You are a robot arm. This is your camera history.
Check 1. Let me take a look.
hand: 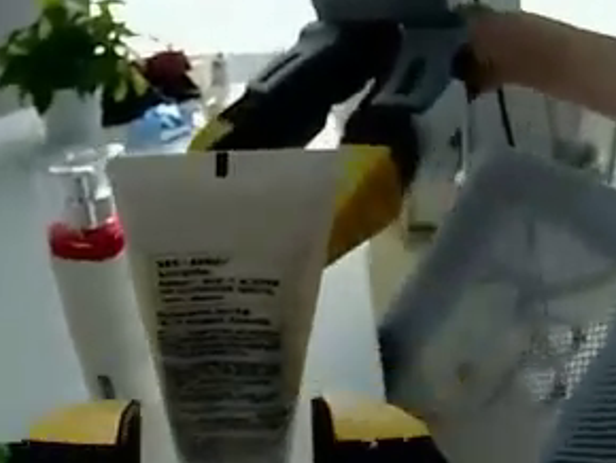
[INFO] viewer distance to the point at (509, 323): 265 mm
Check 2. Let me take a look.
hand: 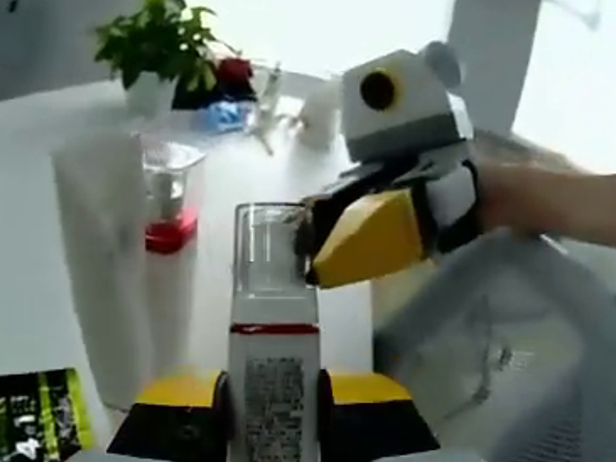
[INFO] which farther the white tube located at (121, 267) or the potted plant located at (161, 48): The potted plant
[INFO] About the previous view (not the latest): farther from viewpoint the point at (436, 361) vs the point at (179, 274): The point at (436, 361)
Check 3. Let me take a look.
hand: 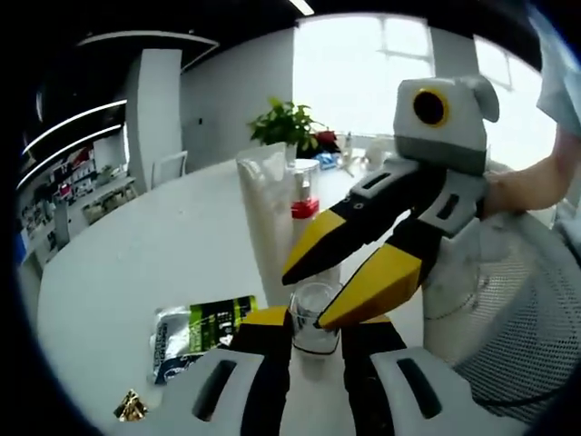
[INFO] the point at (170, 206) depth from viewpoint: 536 mm
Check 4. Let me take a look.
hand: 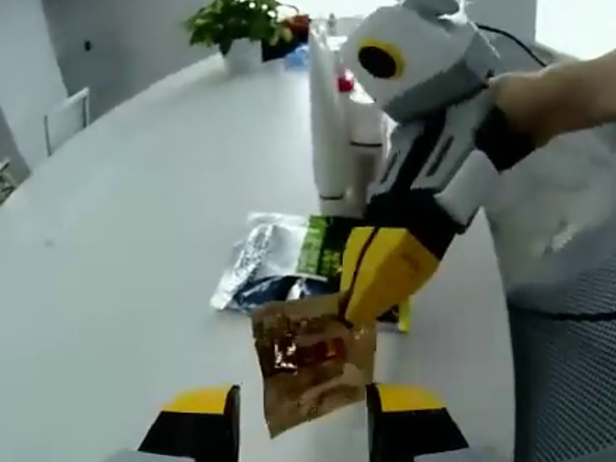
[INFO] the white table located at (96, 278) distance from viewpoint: 276 mm
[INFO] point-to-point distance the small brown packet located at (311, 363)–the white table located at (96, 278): 288 mm
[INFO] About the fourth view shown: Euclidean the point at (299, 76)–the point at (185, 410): 848 mm
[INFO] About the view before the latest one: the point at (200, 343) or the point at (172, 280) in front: The point at (200, 343)
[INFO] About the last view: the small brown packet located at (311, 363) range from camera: 122 mm
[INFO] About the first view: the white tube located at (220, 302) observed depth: 120 mm
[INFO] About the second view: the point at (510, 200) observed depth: 217 mm
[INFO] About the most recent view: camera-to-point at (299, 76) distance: 765 mm
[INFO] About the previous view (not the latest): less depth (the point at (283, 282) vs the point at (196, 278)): The point at (283, 282)
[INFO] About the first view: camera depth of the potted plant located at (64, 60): 805 mm
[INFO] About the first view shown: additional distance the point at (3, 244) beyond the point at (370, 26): 235 mm
